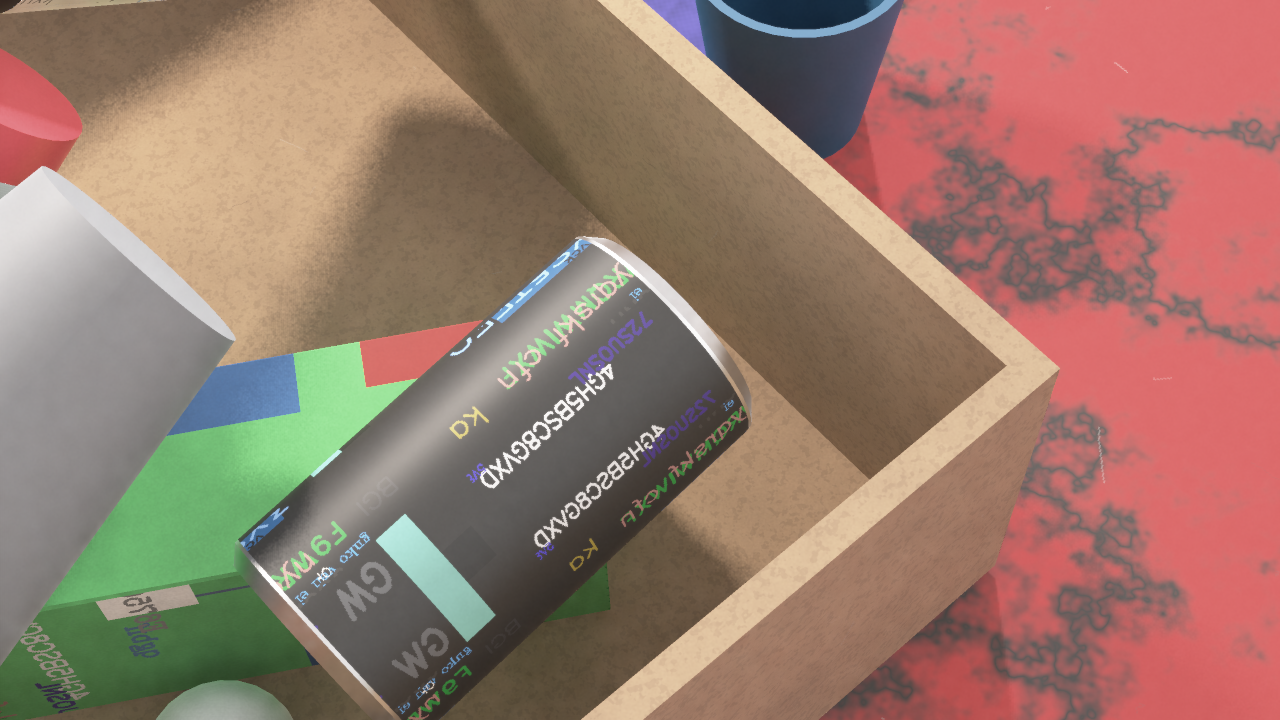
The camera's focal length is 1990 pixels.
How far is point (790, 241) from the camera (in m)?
0.55
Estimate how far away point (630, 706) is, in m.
0.45
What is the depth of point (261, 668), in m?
0.58
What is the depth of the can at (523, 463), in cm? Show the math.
Real size ≈ 12.1 cm
Endpoints: (311, 653), (694, 311)
Apparent size = √((694 − 311)² + (653 − 311)²) = 513 px
Distance = focal length × real size ÷ apparent size = 1990 × 12.1 ÷ 513 = 46.9 cm
